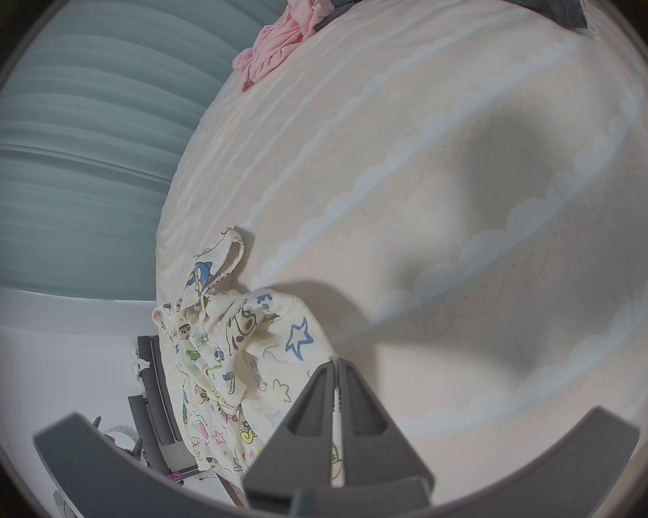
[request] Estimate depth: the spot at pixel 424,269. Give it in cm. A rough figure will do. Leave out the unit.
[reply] 10
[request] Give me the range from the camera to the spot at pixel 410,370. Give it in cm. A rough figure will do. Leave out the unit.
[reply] 9
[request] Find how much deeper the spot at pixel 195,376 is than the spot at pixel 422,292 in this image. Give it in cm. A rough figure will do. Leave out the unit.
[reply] 15
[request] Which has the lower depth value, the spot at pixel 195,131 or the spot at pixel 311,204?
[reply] spot at pixel 311,204
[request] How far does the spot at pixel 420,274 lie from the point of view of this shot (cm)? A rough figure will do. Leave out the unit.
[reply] 10
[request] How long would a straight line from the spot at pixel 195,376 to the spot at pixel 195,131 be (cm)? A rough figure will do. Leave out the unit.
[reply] 111
